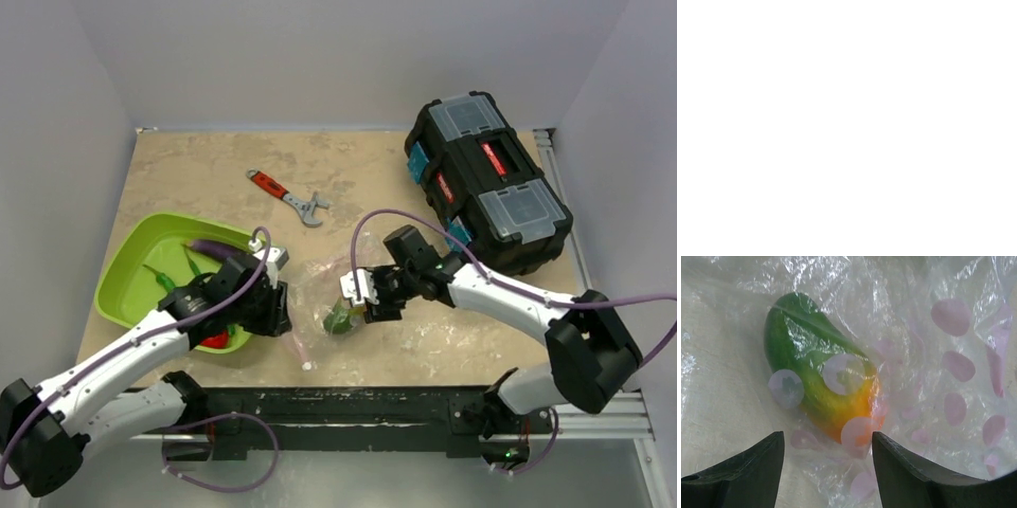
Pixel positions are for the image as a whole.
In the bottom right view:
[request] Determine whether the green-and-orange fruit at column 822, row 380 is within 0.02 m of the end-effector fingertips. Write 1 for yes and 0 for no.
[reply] 0
